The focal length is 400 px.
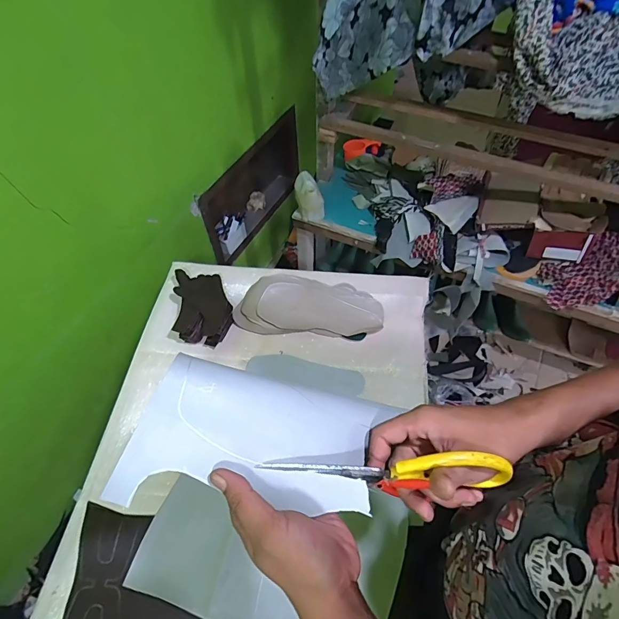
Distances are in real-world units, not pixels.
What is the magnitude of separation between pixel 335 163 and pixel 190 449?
1164 millimetres

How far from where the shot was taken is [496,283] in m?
1.033

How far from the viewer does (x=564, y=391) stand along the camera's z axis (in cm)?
36.1

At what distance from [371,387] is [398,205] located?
0.579m

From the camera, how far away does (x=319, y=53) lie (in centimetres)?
91.3

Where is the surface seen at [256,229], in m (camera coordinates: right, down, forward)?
(-0.218, -0.327, 1.620)

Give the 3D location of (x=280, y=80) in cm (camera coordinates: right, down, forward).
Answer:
(-10.1, -80.9, 139.9)

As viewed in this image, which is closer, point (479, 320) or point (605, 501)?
point (605, 501)

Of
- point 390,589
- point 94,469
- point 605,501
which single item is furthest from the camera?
point 94,469

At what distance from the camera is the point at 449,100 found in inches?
40.34

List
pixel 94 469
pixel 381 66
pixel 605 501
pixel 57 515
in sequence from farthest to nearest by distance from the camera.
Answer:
pixel 57 515
pixel 381 66
pixel 94 469
pixel 605 501

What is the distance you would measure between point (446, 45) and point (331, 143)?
0.390 m

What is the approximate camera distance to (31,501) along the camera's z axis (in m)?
1.096

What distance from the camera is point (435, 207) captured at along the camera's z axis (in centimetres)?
109.6

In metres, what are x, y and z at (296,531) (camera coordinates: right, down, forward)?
(-0.009, 0.157, 0.280)

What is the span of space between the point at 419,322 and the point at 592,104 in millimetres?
534

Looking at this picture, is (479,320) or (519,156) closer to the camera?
(519,156)

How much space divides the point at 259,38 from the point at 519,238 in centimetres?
97.3

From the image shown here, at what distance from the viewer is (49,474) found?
1.115 m

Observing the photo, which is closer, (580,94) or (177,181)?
(580,94)

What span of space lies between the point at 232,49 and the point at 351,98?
380 mm

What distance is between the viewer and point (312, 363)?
0.806 m

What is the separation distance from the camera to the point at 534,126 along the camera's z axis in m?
0.995
